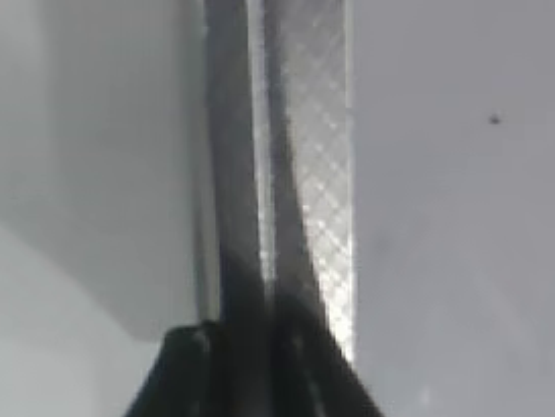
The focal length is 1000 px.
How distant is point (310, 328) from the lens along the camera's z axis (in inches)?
4.53

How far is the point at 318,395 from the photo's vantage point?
3.88 inches

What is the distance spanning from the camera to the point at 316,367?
0.344 feet

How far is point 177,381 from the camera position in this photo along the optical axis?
10.1cm
